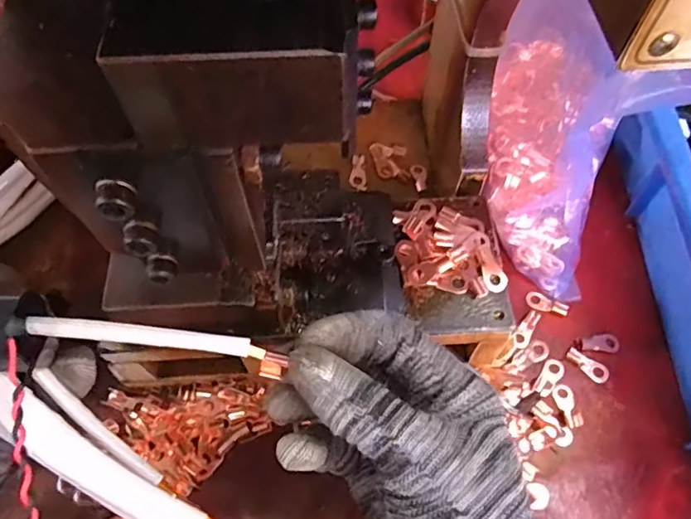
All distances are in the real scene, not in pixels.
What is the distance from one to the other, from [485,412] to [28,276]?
29.7 centimetres

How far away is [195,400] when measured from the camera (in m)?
0.299

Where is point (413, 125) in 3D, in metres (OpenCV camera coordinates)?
(0.050, -0.098, 0.391)

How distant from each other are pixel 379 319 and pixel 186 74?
0.392ft

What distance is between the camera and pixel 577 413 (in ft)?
0.987

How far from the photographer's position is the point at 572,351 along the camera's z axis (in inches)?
12.62

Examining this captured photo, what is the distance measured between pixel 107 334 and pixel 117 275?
52 mm

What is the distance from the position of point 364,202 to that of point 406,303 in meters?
0.061

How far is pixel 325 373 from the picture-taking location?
18.2 centimetres

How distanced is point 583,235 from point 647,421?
12.5 centimetres

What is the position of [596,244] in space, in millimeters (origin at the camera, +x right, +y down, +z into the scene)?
(171, -10, 361)

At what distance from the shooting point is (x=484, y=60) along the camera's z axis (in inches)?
10.71

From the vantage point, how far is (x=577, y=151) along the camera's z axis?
0.338m

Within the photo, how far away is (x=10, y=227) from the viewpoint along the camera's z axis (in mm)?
341

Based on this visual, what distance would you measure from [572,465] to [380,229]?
0.543 ft

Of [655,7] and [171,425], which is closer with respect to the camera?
[655,7]

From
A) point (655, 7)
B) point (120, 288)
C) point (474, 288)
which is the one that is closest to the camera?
point (655, 7)

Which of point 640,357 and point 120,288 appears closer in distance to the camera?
point 120,288

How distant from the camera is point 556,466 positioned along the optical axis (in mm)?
288

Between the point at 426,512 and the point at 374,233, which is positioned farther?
the point at 374,233

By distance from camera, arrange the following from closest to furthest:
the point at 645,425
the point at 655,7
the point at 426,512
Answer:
the point at 655,7, the point at 426,512, the point at 645,425

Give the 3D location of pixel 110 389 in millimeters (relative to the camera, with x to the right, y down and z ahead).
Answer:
(-136, 75, 308)

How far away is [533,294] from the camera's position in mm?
340
